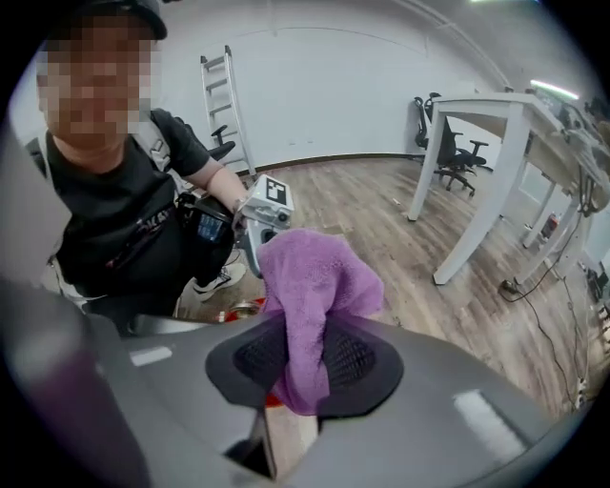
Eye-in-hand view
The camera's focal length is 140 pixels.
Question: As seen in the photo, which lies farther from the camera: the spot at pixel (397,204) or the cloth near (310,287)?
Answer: The spot at pixel (397,204)

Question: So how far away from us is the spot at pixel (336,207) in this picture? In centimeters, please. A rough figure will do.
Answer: 106 cm

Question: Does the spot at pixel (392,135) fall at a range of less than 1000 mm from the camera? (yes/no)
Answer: No

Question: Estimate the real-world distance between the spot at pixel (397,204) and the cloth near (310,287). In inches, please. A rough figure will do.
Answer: 47 in

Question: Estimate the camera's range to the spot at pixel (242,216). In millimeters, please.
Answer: 245 mm

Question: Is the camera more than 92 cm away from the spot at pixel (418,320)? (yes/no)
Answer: No

